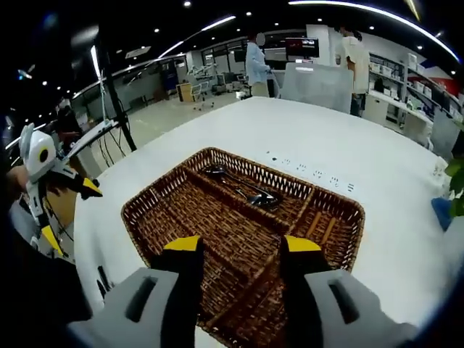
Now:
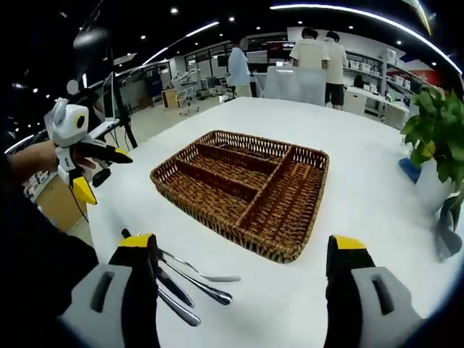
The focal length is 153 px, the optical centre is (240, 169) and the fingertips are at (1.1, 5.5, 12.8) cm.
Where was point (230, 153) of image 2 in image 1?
[222, 192]
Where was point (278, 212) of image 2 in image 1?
[276, 295]
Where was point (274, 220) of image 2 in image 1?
[268, 306]
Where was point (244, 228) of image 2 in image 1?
[228, 317]
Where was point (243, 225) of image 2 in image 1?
[228, 315]
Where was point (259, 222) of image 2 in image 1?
[248, 308]
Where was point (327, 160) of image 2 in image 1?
[361, 214]
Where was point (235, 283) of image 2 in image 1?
out of view
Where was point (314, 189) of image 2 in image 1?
[336, 260]
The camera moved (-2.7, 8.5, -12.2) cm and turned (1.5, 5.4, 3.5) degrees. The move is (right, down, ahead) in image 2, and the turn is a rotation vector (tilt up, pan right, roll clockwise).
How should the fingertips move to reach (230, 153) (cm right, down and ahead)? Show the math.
Match in image 1: (222, 192)
Lens distortion: small
Without the rotation = (222, 192) rotated by (-1.5, -5.4, -3.5) degrees = (209, 198)
Shift in y = 198 - 153 = 45 px
Pixels from centre = 198 - 169 = 29 px
Depth = (focal length · move down - pixels from centre · move ahead) / shift = (153 · 8.5 - 29 · (-12.2)) / 45 = (1300.5 - (-353.8)) / 45 = 1654.3 / 45 = 36.8 cm
Right of the camera = (x - centre x) · depth / focal length = (230 - 240) · 36.8 / 153 = -2.4 cm
Down from the camera = (y - centre y) · depth / focal length = (153 - 169) · 36.8 / 153 = -3.8 cm
Offset = (right, down, depth) - fingertips = (-2.4, -3.8, 36.8) - (1.1, 5.5, 12.8) = (-3.5, -9.3, 24.0) cm
If I closed now, would that point be between the fingertips? no
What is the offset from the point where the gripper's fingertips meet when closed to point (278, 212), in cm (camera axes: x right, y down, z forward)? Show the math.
Match in image 1: (276, 295)
Lens distortion: too large to triangulate
Estimated depth ≈ 26.2 cm
Right of the camera ≈ 6.9 cm
Down from the camera ≈ 7.8 cm
Offset = (right, down, depth) - fingertips = (6.9, 7.8, 26.2) - (1.1, 5.5, 12.8) = (5.8, 2.3, 13.4) cm
If I closed now, would that point be between the fingertips? no
